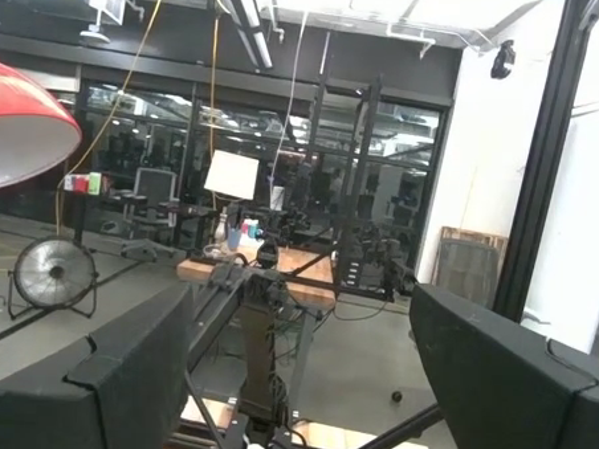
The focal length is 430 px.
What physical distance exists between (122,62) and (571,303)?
16.700 ft

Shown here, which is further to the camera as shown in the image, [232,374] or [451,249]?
[451,249]

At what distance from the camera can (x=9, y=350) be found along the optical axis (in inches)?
98.83

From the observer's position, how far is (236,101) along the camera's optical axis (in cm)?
475.3

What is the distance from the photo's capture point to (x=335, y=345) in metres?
3.473

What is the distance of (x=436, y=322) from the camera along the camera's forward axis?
0.095m

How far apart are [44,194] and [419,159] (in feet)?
14.012

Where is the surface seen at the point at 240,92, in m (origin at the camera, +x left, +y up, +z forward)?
(0.663, 1.474, 4.744)

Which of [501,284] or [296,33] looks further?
[296,33]

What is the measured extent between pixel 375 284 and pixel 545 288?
251.6 cm

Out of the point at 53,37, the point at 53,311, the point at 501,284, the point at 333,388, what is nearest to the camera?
the point at 501,284

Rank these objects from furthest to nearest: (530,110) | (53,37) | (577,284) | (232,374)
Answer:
(53,37)
(530,110)
(577,284)
(232,374)

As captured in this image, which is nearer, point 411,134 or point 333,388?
point 333,388

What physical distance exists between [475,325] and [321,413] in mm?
2609

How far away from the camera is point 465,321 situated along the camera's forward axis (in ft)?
0.280

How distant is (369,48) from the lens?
4760mm

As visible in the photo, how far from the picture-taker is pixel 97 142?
4734 millimetres

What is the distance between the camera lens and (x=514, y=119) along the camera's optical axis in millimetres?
4297

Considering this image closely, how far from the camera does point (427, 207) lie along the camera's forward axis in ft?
15.636

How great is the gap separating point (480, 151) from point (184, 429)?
433.3 cm

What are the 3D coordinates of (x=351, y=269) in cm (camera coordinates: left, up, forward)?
(-27.7, -24.3, 234.3)

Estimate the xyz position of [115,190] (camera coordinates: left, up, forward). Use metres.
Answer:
(2.006, 0.376, 4.553)

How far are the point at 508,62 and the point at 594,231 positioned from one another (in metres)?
1.792
